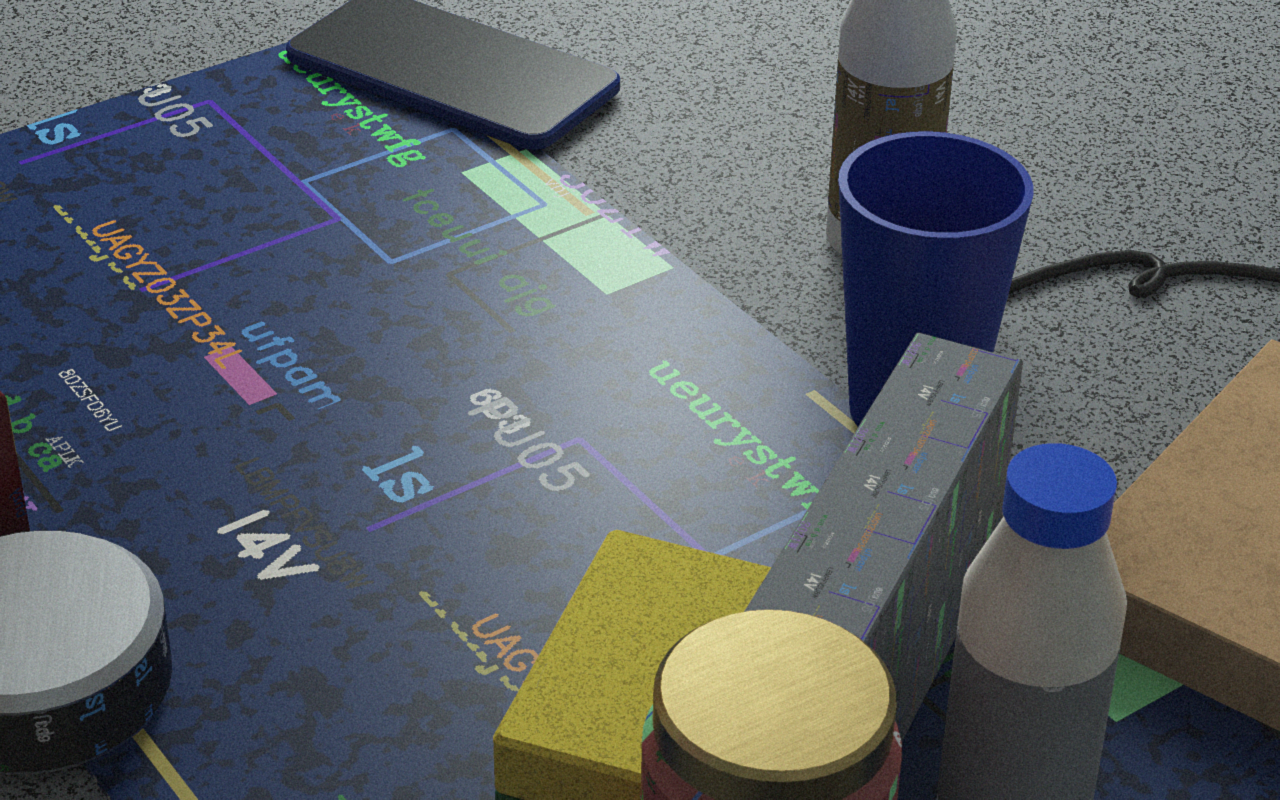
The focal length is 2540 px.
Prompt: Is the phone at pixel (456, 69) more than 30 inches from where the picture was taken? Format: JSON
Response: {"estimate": true}

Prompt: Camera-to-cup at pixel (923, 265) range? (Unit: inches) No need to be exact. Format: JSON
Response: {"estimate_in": 34}

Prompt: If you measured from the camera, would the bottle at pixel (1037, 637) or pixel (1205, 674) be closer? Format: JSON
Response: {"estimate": "bottle at pixel (1037, 637)"}

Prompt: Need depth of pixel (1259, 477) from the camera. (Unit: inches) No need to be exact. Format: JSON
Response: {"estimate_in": 35}

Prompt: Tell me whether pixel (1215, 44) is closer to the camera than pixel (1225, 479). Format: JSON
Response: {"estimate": false}

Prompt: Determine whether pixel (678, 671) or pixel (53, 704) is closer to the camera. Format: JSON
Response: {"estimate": "pixel (678, 671)"}

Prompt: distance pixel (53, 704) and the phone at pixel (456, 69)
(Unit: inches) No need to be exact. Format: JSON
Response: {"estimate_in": 17}

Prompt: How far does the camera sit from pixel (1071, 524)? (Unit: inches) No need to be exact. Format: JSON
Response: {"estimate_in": 27}

